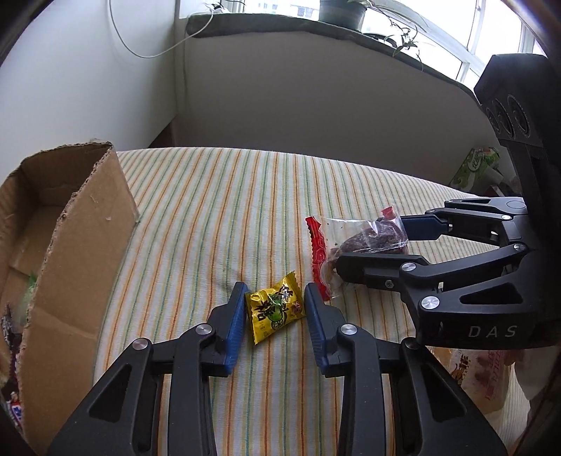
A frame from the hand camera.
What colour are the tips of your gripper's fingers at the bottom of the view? The tips of my gripper's fingers are blue.
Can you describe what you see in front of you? My gripper's two fingers are around a small gold wrapped item over a table with a striped cover. A cardboard box stands on the left, and on the right another black gripper is at a red and clear wrapped item. Behind the table are a grey panel and a window with a plant pot.
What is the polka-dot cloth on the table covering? It's striped, not polka-dot; it covers the table.
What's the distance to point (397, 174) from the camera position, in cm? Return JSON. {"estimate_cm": 23.0}
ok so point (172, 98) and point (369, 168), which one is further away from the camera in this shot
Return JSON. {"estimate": "point (172, 98)"}
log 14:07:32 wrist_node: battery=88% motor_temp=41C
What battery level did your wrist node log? 88%
